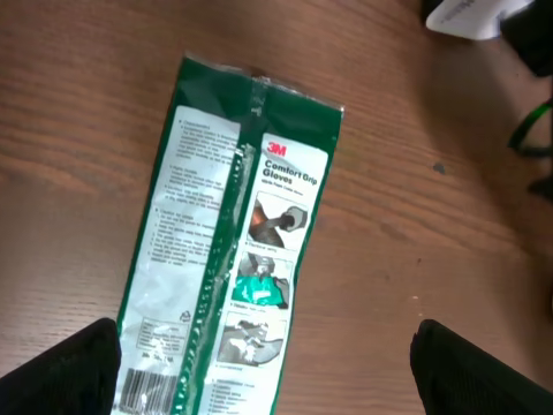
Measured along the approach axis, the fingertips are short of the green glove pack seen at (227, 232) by 0.178 meters.
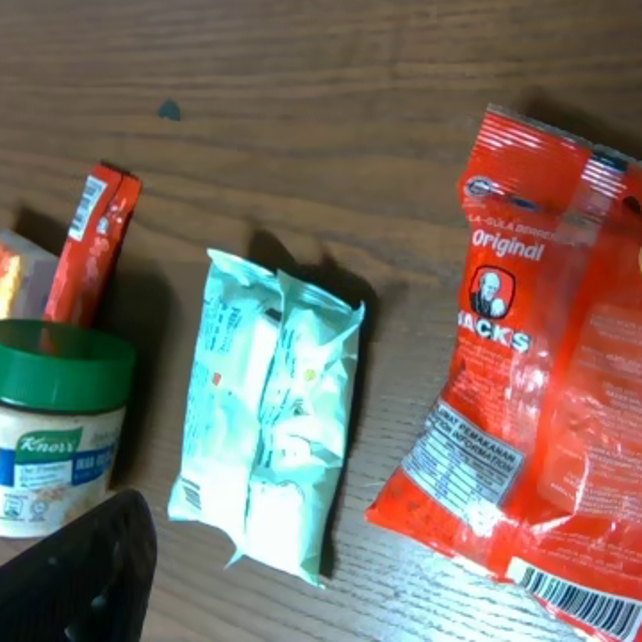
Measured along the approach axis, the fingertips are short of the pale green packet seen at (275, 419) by 0.123 meters.
